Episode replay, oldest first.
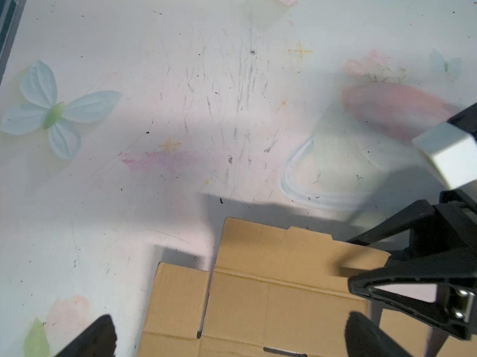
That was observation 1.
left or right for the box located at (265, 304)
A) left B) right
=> B
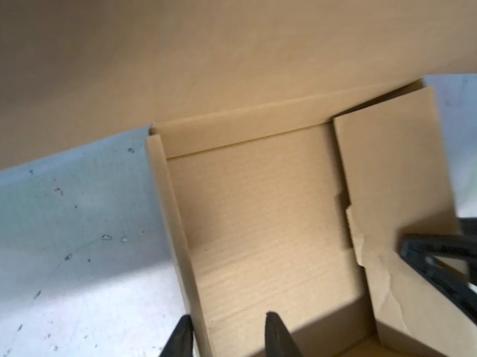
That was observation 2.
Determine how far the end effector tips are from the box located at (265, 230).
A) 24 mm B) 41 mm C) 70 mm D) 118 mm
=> C
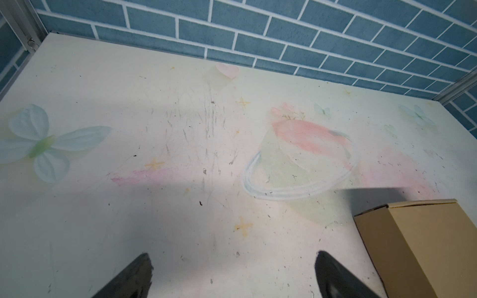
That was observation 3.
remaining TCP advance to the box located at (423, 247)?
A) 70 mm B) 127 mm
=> A
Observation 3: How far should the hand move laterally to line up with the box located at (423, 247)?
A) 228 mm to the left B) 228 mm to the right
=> B
